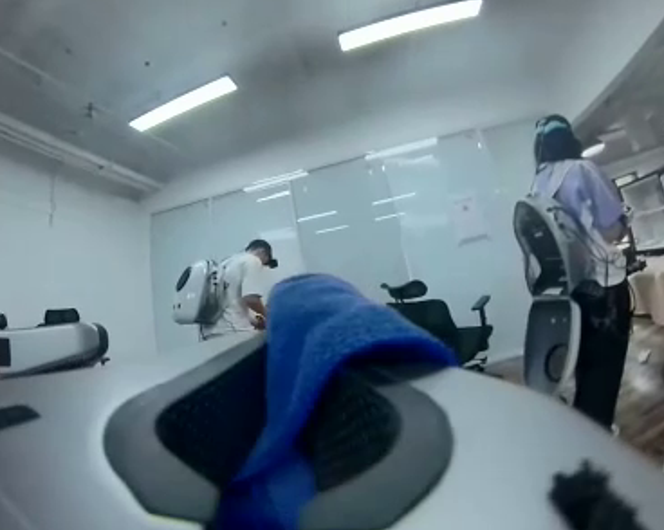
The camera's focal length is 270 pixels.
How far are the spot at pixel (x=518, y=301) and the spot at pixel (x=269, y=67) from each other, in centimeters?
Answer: ~372.6 centimeters
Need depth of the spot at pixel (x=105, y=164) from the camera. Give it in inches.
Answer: I'd say 91.4 inches.
